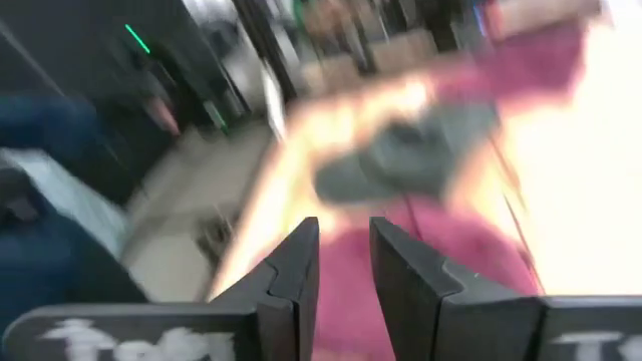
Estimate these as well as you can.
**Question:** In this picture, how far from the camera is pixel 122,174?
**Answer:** 2707 mm.

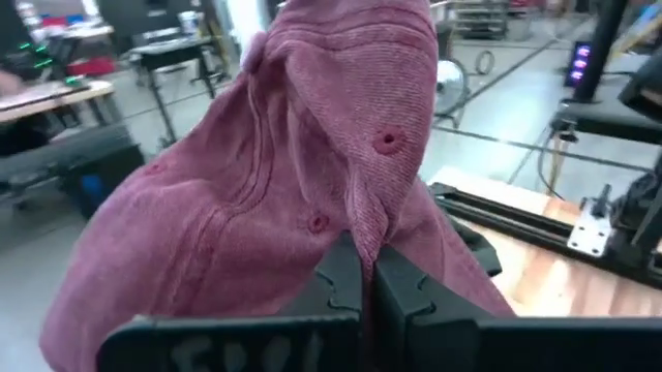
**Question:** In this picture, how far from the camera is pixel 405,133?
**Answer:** 99 mm.

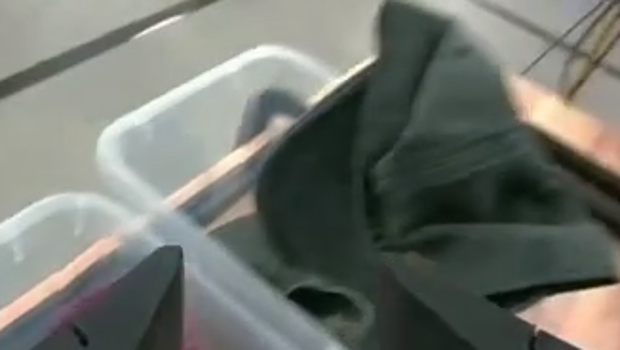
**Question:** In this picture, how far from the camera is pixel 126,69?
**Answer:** 1947 mm.

